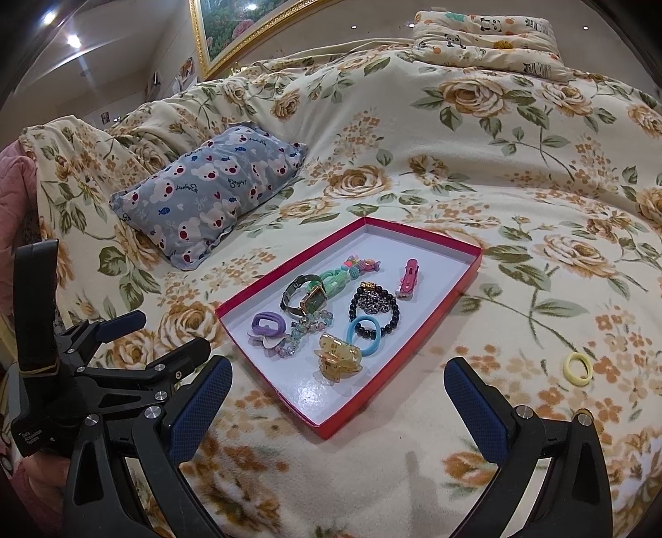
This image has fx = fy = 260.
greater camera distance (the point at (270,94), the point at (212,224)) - The point at (270,94).
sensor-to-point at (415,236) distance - 14.4 inches.
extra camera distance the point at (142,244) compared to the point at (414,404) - 12.9 inches.
